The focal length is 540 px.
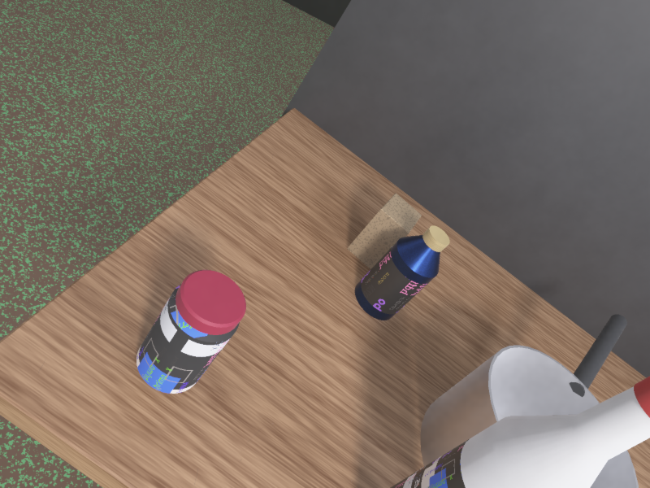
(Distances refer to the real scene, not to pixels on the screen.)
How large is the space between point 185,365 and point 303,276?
254 mm

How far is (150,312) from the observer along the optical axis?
1.726 feet

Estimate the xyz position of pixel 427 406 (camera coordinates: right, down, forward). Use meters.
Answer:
(0.123, 0.193, 0.644)

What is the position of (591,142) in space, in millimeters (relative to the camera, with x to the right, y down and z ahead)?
(404, -153, 815)

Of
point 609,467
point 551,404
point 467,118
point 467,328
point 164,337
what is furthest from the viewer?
point 467,118

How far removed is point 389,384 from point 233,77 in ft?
7.35

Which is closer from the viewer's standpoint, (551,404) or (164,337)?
(164,337)

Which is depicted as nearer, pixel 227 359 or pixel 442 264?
pixel 227 359

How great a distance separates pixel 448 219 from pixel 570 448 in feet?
2.08

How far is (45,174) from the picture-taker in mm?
1625

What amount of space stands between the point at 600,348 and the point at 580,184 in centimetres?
28.6

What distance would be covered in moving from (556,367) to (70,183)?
150.2 centimetres

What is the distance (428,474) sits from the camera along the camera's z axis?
43.2cm

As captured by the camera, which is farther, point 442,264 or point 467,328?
point 442,264

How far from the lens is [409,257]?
640mm

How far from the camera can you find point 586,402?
63.4 centimetres

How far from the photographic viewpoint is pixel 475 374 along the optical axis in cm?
58.1

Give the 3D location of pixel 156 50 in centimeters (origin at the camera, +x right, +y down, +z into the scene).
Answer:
(-74.6, -85.4, 238.7)

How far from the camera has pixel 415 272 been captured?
0.64 metres

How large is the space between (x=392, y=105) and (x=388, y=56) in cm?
7.8

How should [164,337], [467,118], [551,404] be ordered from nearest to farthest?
[164,337] < [551,404] < [467,118]

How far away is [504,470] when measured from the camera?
36.8 centimetres

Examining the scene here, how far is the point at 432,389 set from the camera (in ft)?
2.19
